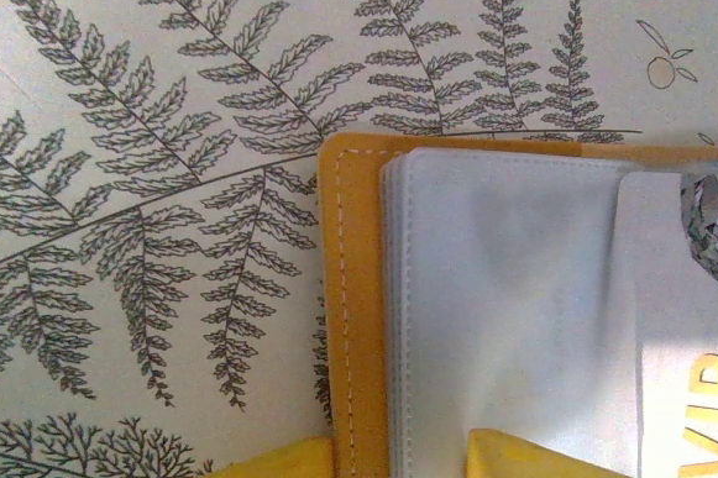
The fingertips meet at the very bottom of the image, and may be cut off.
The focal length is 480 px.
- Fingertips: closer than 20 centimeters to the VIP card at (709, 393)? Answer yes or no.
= yes
